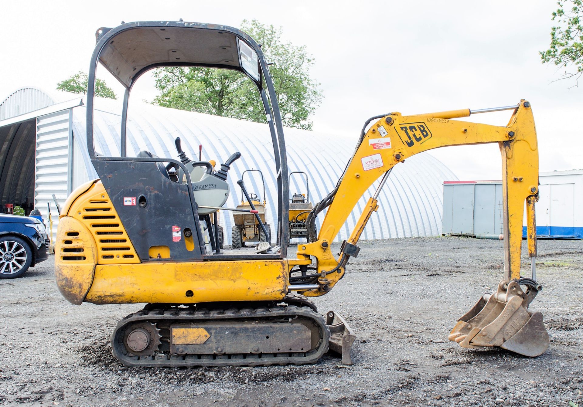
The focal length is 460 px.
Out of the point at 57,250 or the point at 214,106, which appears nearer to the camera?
the point at 57,250

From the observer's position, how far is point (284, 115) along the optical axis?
40938 mm

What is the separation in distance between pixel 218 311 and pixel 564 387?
301 cm

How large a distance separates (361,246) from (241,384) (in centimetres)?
1314

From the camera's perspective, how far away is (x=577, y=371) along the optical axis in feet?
13.6

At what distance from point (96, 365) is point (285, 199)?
2.44 meters

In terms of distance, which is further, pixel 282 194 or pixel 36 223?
pixel 36 223

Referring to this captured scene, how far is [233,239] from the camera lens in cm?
1430

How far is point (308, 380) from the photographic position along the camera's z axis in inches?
157

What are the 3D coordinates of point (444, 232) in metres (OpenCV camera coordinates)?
(7.75, 1.47, 23.41)

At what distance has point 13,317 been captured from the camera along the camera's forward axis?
21.6ft

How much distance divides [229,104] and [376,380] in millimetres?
38435

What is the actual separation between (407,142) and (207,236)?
2.34 metres

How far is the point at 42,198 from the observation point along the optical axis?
15.5 metres

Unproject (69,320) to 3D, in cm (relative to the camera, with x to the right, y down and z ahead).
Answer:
(-301, 160, 631)

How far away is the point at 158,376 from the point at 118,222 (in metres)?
1.43

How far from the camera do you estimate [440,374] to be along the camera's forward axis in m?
4.08

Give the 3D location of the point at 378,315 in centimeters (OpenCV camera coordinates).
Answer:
(121, 155, 642)

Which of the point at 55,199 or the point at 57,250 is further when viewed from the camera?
the point at 55,199

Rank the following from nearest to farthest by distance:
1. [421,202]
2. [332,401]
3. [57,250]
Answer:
[332,401] < [57,250] < [421,202]

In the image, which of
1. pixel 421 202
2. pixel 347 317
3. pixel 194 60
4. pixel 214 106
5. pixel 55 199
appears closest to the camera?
pixel 194 60

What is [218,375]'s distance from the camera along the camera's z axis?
4.13 meters

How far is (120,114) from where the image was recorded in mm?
17094
